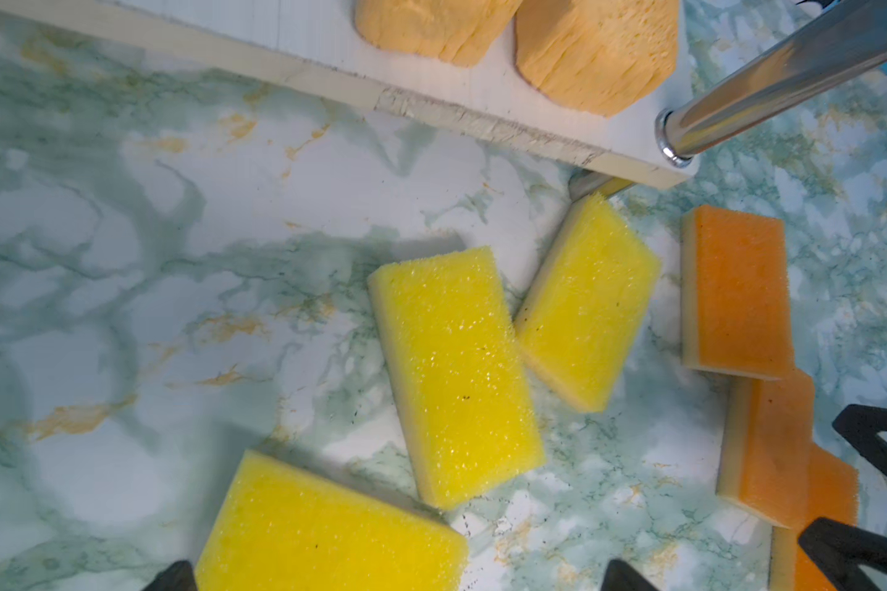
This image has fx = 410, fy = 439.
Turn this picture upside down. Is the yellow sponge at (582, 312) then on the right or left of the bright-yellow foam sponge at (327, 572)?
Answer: left
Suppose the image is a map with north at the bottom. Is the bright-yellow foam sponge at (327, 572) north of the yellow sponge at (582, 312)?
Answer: yes
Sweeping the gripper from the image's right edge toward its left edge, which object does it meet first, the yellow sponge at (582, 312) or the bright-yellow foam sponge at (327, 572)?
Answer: the yellow sponge
